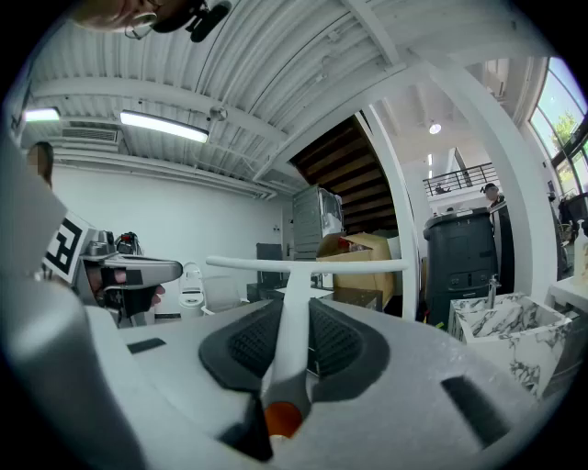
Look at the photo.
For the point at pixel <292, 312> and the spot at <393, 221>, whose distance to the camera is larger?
the spot at <393, 221>

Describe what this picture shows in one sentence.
A fisheye view from a gripper shows a white T-shaped object between its dark jaws, in a bright, white-walled room with a corrugated ceiling, a cardboard box, a large dark bin and a marble-patterned basin.

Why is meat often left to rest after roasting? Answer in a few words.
So it keeps its juices.

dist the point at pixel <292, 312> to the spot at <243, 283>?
2.95 m

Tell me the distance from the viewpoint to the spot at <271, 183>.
2.71 m

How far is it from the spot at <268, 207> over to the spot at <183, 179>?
1.96 m

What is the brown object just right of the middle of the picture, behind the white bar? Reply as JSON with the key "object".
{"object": "cardboard box"}

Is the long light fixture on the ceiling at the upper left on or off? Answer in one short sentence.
The light is on.

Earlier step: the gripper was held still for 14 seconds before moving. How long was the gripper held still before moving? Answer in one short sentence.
It was held still for 14 seconds.

